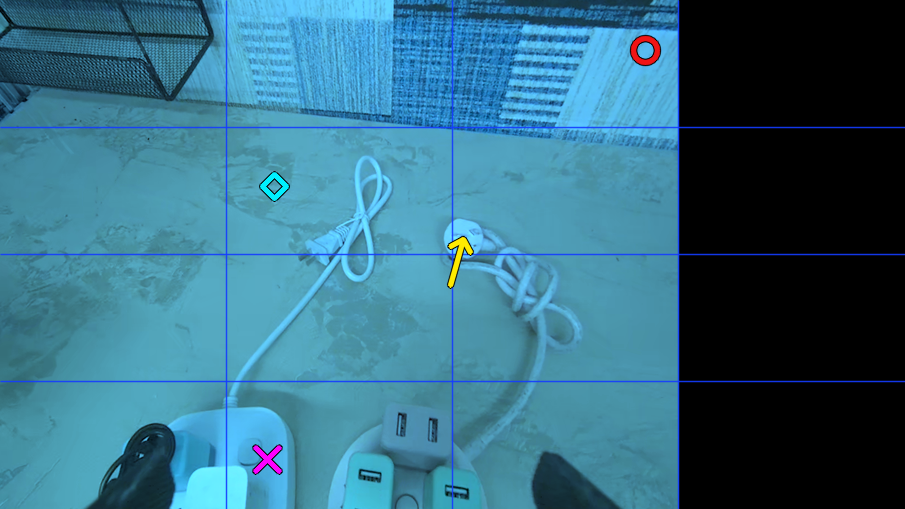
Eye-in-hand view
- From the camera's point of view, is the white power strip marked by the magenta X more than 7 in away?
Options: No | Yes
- Yes
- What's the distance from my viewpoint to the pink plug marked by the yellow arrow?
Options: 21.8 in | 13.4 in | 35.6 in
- 13.4 in
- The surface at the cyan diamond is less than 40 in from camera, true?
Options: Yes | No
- Yes
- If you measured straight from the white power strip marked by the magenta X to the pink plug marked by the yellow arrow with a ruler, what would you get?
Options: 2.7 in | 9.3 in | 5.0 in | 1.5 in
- 9.3 in
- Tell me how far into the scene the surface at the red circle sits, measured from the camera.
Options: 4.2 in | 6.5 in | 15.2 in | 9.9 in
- 15.2 in
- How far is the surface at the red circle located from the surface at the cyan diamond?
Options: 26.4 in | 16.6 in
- 16.6 in
